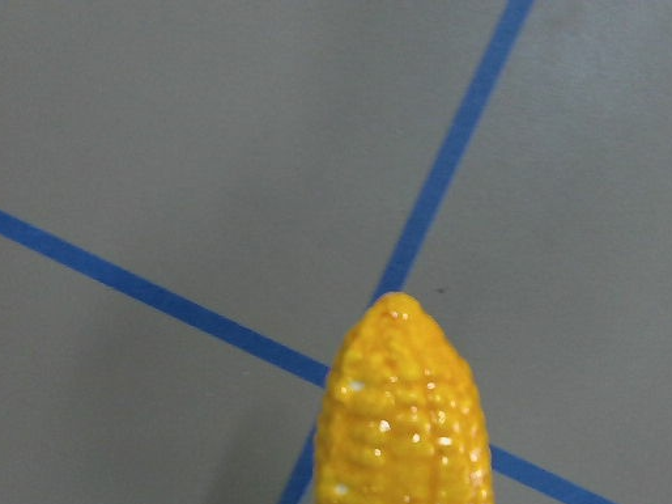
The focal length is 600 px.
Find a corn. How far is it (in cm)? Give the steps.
Pixel: (403, 468)
Opposite edges: (315, 460), (489, 460)
Size in pixels = 489 − 315 = 174 px
Physical size ≈ 3.9 cm
Distance = focal length × physical size ÷ size in pixels = 600 × 3.9 ÷ 174 = 13.4 cm
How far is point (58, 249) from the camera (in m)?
0.269
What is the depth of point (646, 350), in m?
0.265
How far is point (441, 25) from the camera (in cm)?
25.8
